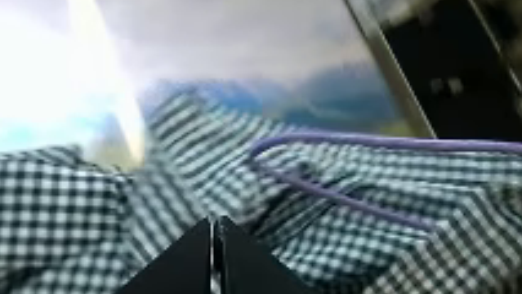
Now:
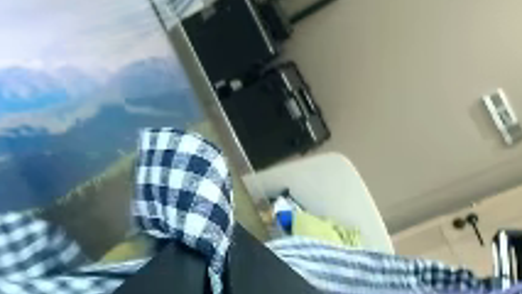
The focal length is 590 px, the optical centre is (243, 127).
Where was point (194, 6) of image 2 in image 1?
[396, 9]
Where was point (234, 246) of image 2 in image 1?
on the gripper
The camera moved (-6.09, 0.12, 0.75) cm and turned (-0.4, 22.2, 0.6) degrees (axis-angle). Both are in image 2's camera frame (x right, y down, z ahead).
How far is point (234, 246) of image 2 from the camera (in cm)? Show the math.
In image 1: it moves with the camera, so can't triangulate
Depth ~ 13.4 cm
